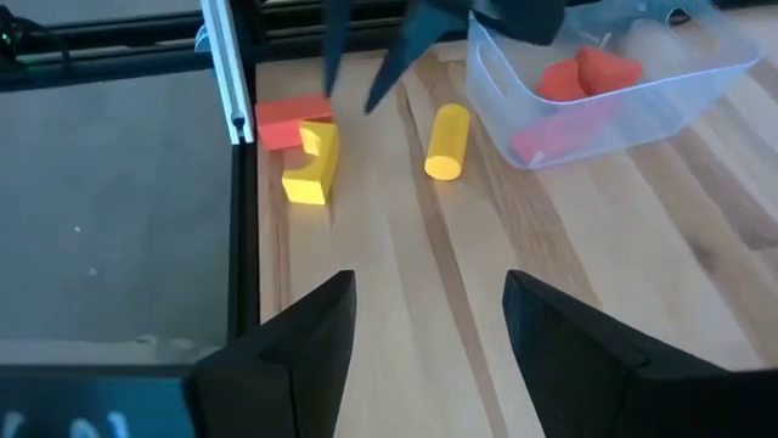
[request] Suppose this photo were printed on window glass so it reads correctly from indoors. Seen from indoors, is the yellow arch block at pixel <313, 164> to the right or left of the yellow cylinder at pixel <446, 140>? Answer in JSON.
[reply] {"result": "left"}
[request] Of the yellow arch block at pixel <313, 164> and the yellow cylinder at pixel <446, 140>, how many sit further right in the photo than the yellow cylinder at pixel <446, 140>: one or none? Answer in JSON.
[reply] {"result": "none"}
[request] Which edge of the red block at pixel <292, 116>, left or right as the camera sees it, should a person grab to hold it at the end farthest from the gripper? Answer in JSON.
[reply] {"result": "left"}
